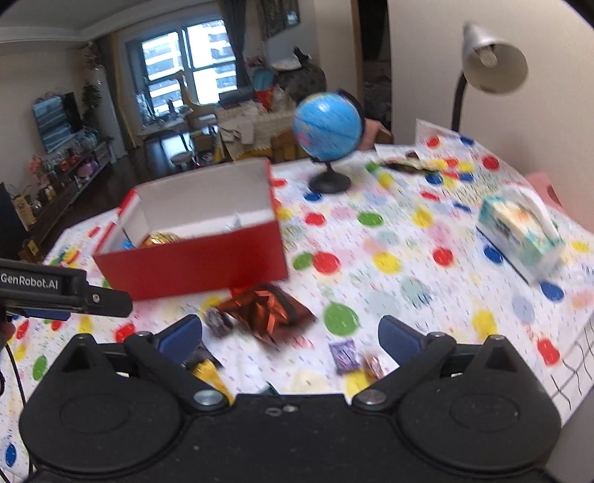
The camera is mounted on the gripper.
In this image, the depth of the surface at x=129, y=76 is roughly 3.42 m.
Compared with the surface at x=405, y=273, the surface at x=262, y=55 is farther from the lens by 3.27 m.
Seen from the camera, of the surface at x=137, y=106 and the surface at x=428, y=394 the further one is the surface at x=137, y=106.
The surface at x=225, y=200 lies at roughly 0.53 m from the camera.
